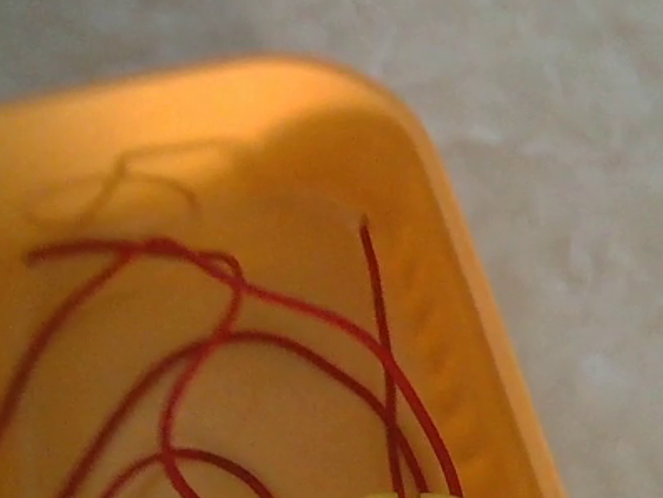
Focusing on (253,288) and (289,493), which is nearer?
(289,493)

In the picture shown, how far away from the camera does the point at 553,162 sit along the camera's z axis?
263 mm

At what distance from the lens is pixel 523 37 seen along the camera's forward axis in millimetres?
291

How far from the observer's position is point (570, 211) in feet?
0.829

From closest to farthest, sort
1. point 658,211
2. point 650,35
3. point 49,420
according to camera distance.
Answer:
1. point 49,420
2. point 658,211
3. point 650,35

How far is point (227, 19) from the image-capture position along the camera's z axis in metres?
0.300

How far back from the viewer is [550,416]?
219 millimetres

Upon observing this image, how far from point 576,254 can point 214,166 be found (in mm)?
138

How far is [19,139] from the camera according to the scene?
0.676 feet

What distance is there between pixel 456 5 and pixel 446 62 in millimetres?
33

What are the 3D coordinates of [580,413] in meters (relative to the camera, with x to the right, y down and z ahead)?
(0.087, 0.057, 0.219)

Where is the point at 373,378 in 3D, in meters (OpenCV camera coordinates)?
(0.015, 0.045, 0.224)

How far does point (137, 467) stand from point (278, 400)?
0.160ft

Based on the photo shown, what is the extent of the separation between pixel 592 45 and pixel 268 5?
146 mm

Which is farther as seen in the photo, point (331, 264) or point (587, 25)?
point (587, 25)

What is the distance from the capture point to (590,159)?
10.34 inches

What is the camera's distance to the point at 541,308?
0.775 feet
